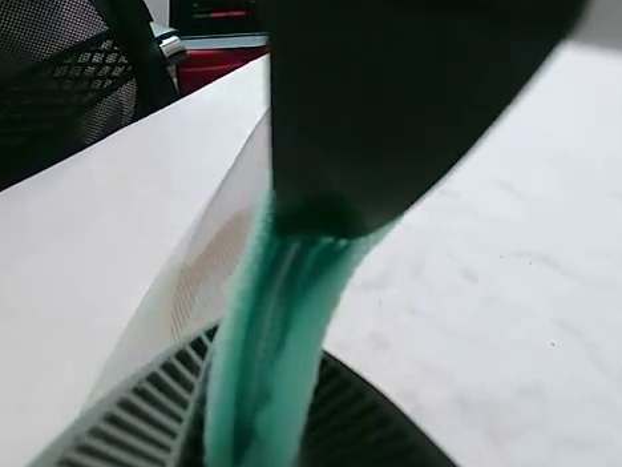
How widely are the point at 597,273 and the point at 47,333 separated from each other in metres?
0.318

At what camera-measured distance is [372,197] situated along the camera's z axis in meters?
0.081

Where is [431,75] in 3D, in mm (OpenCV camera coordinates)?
(13, -17, 63)

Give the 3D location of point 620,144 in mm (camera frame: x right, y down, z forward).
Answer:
(197, -57, 394)

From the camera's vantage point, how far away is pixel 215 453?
101mm

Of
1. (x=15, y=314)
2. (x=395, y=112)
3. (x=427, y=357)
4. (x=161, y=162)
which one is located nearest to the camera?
(x=395, y=112)

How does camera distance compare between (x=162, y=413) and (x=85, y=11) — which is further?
(x=85, y=11)

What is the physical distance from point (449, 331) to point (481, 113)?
9.96 inches

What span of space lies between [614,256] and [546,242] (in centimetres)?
3.3

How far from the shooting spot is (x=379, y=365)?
0.300 metres

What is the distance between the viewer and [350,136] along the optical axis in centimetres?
7.2

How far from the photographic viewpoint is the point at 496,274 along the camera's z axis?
329mm

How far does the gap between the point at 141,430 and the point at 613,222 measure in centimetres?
31.7

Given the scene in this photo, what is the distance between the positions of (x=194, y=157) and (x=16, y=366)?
219 mm

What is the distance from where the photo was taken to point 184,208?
1.451 ft

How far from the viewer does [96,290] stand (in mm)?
391

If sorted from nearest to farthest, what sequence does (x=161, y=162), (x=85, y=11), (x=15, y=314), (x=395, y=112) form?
(x=395, y=112) < (x=15, y=314) < (x=161, y=162) < (x=85, y=11)

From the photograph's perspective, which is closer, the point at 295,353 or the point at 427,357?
the point at 295,353

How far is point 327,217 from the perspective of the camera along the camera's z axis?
0.087 metres

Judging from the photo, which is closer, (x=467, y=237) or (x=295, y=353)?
(x=295, y=353)

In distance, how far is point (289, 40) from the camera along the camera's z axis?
0.202 feet

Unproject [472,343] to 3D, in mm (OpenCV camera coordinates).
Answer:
(78, 53, 299)

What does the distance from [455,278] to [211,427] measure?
25.1 centimetres
